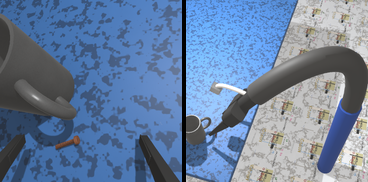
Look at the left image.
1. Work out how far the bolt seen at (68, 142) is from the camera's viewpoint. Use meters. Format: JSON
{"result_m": 0.164}
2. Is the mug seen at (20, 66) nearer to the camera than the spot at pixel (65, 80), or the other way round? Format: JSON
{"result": "mug seen at (20, 66)"}
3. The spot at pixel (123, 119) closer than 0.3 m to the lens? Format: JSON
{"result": true}
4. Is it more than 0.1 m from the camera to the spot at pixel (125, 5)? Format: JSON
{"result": true}
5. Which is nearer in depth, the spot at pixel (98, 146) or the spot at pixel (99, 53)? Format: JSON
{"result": "spot at pixel (98, 146)"}
